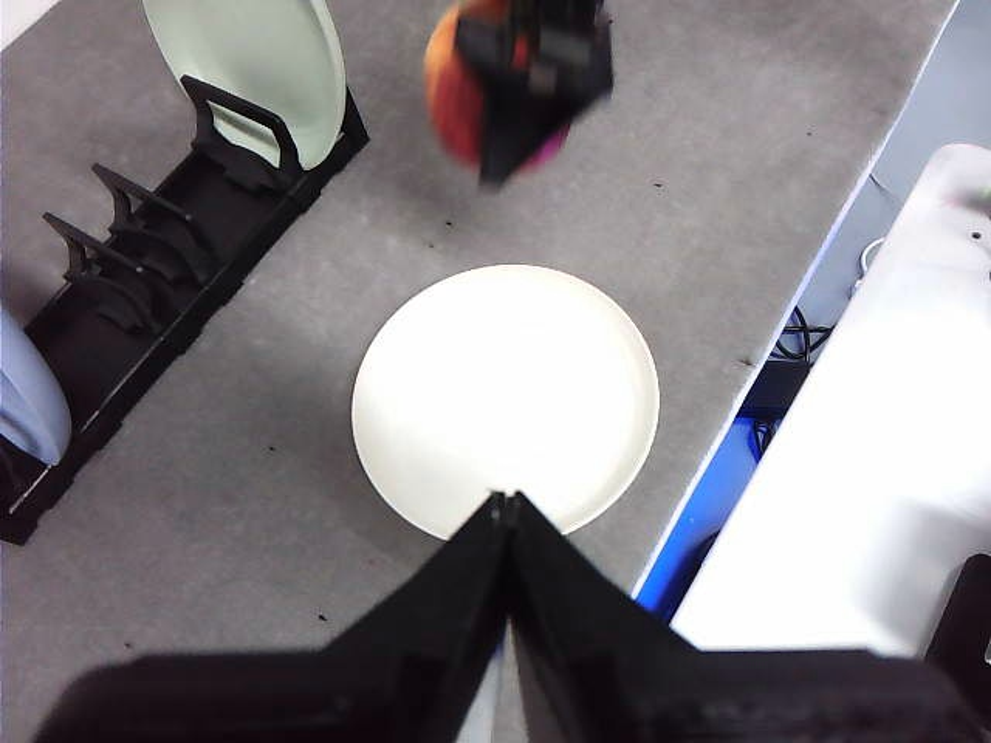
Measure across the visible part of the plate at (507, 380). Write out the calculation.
Physical size ≈ 20.4 cm
Edges: (351, 407), (659, 392)
Size in the image = √((659 − 351)² + (407 − 392)²) = 308 px
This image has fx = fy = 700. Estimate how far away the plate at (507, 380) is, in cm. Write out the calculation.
Depth = focal length × physical size ÷ size in the image = 700 × 20.4 ÷ 308 = 46.4 cm
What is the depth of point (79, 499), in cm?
48.9
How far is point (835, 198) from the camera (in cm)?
52.0
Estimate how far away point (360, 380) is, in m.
0.482
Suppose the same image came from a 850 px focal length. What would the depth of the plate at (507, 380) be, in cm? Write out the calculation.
Depth = focal length × physical size ÷ size in the image = 850 × 20.4 ÷ 308 = 56.3 cm
